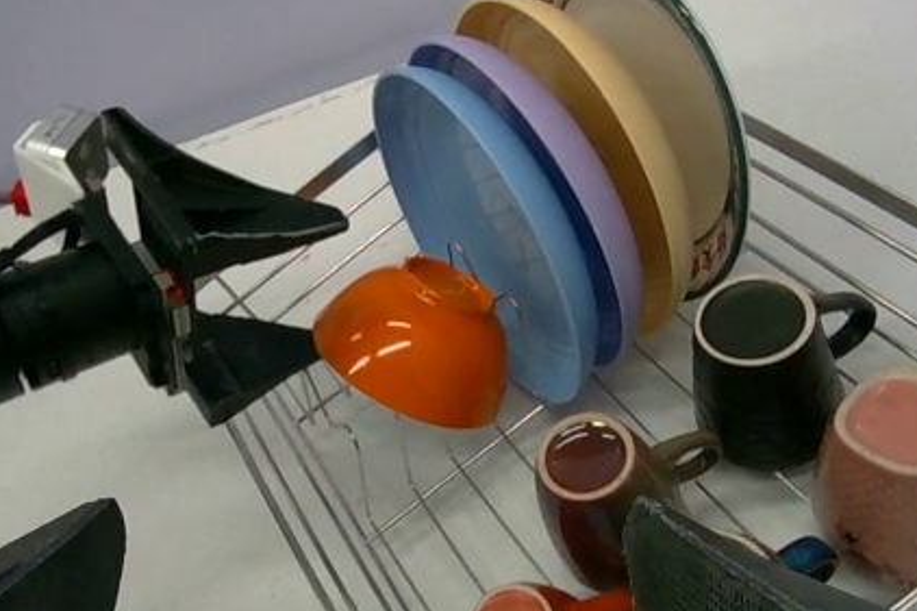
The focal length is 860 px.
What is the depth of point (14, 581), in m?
0.103
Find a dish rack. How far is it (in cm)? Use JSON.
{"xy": [405, 518], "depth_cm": 51.7}
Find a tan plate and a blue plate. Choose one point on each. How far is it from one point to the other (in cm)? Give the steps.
Tan plate: at (529, 29), depth ≈ 40.1 cm
Blue plate: at (481, 207), depth ≈ 50.0 cm
Gap across the image ≈ 6.4 cm
Depth gap = 50.0 - 40.1 = 9.9 cm
Distance = √(gap across the image² + depth gap²) = √(6.4² + 9.9²) = 11.8 cm
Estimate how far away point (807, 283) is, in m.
0.478
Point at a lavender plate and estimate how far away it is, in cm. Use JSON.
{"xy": [472, 61], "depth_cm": 38.3}
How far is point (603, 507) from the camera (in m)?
0.356
